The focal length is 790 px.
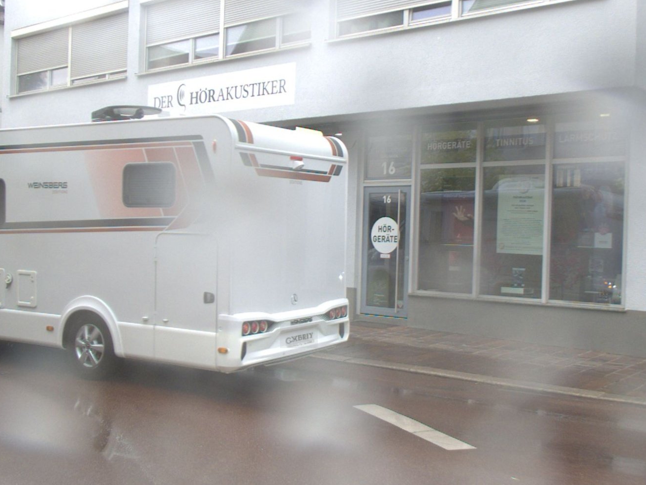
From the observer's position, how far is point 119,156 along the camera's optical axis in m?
8.16

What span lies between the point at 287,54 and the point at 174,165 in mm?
6566

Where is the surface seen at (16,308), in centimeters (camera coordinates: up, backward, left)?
(-72, -902, 349)

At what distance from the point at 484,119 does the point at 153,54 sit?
25.0 feet

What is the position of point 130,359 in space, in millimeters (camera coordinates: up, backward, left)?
(-1130, -8076, 1956)

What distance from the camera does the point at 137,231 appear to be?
26.4ft

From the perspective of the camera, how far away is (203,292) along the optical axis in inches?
301

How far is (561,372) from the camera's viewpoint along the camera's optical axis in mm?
9639

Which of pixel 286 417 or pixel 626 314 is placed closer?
pixel 286 417

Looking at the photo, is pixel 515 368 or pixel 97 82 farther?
pixel 97 82

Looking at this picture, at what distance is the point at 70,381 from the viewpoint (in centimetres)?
842

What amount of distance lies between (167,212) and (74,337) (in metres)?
1.85

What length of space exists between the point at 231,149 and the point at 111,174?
166cm

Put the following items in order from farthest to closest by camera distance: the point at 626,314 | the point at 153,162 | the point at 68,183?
the point at 626,314 > the point at 68,183 > the point at 153,162

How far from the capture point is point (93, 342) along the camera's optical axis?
8.30 meters

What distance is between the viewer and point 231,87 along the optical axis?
14.7m

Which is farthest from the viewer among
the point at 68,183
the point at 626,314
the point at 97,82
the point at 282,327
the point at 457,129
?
the point at 97,82

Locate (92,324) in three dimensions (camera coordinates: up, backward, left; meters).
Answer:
(-0.84, -8.50, 2.47)

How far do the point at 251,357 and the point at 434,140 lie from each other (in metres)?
8.12

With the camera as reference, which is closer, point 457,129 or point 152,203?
point 152,203

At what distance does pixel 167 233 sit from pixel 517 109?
6.12 metres

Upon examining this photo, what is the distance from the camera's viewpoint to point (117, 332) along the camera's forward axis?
8216mm

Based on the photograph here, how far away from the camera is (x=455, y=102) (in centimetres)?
1172
